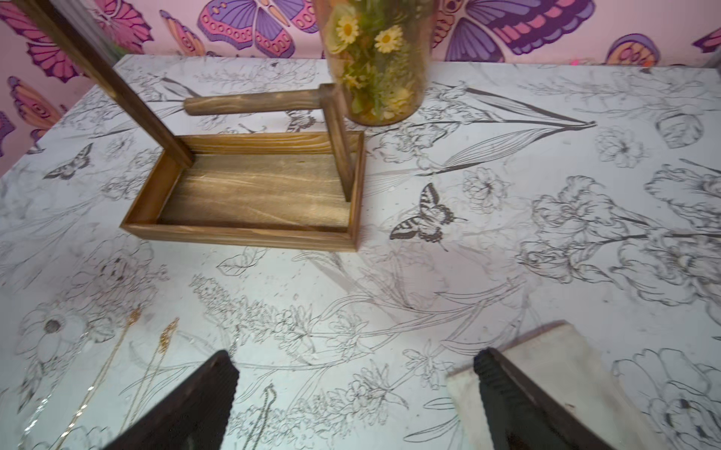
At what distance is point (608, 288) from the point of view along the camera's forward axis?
0.250 metres

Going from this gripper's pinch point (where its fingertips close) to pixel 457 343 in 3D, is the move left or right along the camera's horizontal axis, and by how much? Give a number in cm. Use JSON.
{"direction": "right", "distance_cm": 10.0}

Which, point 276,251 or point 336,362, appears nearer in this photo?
point 336,362

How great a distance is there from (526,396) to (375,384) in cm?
19.8

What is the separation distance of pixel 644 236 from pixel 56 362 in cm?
66.4

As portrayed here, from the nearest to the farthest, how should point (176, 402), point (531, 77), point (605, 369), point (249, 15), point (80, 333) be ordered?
point (176, 402) → point (605, 369) → point (80, 333) → point (531, 77) → point (249, 15)

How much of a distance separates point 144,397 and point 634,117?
0.668 metres

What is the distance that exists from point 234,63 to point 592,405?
712mm

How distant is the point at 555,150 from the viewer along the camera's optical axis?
0.332 m

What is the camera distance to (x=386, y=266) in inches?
11.41

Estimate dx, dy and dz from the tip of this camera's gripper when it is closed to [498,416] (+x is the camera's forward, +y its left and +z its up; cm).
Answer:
(-1.1, -4.8, -1.0)

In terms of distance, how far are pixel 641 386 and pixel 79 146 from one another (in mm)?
840

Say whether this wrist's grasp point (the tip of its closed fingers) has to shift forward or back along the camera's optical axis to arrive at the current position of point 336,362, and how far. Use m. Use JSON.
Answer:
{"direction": "forward", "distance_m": 0.156}

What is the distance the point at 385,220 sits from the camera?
1.037 feet

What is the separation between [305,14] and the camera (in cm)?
47.0

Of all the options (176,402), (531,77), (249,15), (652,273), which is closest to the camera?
(176,402)

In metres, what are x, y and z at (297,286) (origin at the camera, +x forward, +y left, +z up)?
(0.293, 0.065, -0.071)

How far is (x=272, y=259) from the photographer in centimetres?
31.3

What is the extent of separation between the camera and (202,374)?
8.0 centimetres

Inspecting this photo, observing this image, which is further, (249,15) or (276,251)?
(249,15)

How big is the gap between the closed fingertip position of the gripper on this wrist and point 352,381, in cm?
17.5

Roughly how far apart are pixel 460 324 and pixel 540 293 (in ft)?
0.289

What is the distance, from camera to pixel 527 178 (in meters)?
0.318

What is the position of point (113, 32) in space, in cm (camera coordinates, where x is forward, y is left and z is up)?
(60.4, 57.5, 42.0)

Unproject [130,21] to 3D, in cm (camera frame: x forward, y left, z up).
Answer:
(57.1, 50.7, 42.1)

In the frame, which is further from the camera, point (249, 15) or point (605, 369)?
point (249, 15)

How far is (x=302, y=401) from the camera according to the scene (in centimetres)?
24.1
